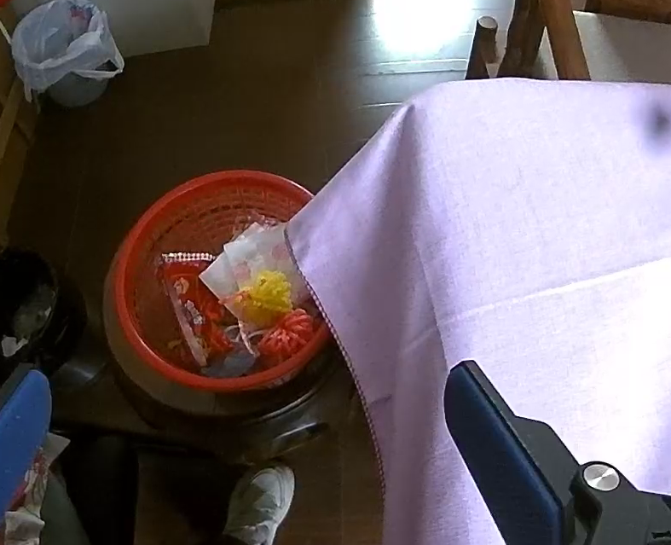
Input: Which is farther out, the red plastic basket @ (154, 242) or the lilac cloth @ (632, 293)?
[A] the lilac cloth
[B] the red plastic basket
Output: [B] the red plastic basket
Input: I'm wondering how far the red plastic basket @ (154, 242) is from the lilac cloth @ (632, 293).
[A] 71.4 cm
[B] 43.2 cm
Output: [B] 43.2 cm
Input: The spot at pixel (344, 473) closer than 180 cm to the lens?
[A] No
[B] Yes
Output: [B] Yes
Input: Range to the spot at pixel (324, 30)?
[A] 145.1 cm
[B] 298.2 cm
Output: [A] 145.1 cm
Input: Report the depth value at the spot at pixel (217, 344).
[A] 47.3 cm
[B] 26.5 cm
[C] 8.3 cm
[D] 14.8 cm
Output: [A] 47.3 cm
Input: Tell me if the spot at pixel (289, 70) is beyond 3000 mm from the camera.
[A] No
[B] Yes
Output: [A] No
